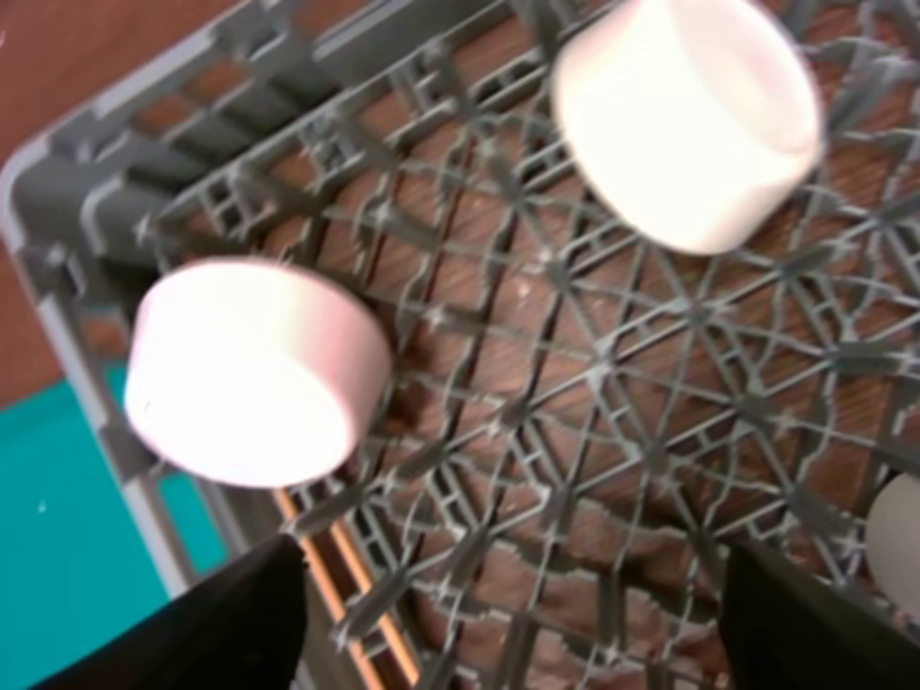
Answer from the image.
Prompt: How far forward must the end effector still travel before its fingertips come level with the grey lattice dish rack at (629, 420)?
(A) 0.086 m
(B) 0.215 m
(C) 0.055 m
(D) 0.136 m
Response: (B) 0.215 m

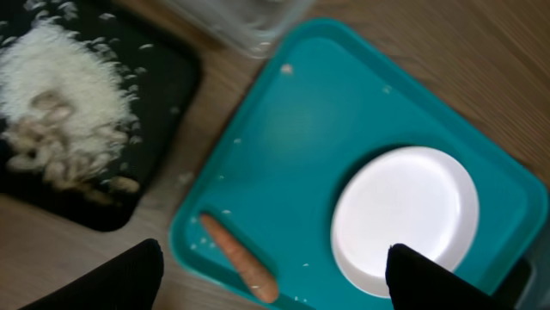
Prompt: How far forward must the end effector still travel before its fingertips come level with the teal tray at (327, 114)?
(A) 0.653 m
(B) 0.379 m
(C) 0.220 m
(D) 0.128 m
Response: (C) 0.220 m

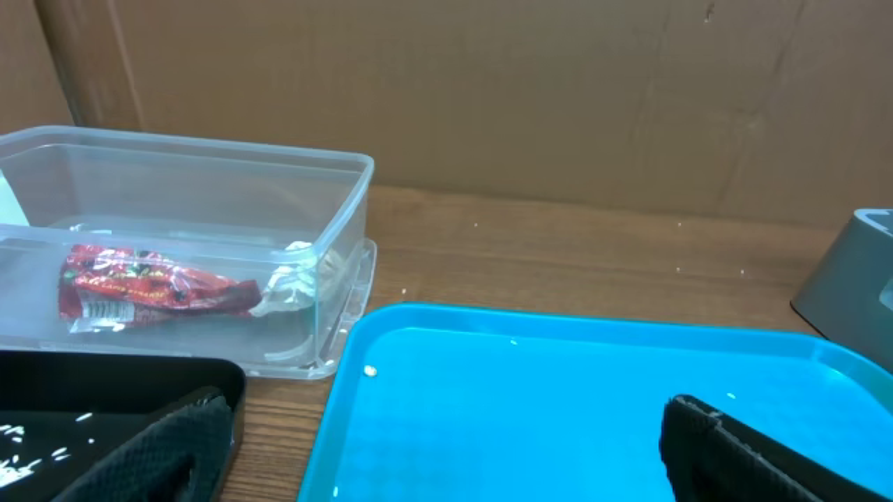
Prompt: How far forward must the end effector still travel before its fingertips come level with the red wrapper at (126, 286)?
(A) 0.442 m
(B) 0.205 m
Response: (B) 0.205 m

